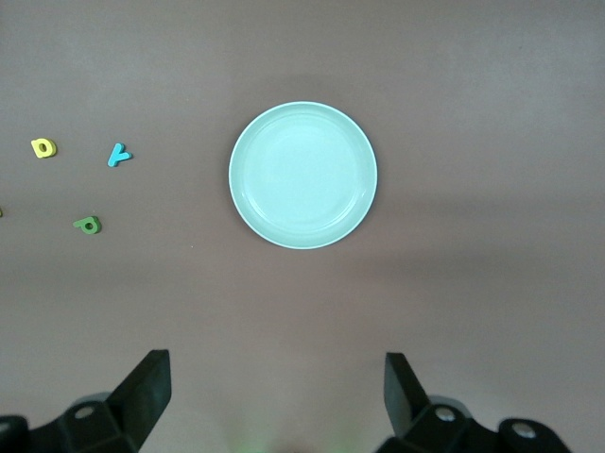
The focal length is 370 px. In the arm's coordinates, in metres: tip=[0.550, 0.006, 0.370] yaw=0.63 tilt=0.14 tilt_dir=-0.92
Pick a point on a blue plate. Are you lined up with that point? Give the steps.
Blue plate: pixel (303, 175)
Spot straight below the gripper: (293, 206)
Gap right in the picture ≈ 0.015 m
Gap up in the picture ≈ 0.044 m
Picture right, in the arm's axes = (cos(yaw), sin(yaw)) = (cos(0.63), sin(0.63)) = (0.808, 0.589)
Picture up, in the arm's axes = (-sin(yaw), cos(yaw)) = (-0.589, 0.808)
Move = gap right × picture right + gap up × picture up = 0.015 × (0.808, 0.589) + 0.044 × (-0.589, 0.808) = (-0.014, 0.044) m
Target = tip + move = (0.550, 0.006) + (-0.014, 0.044) = (0.536, 0.050) m
Length of the move = √((-0.014)² + 0.044²) = 0.046 m
Lined up (within 0.02 m)? 0.046 ≥ 0.02, so no
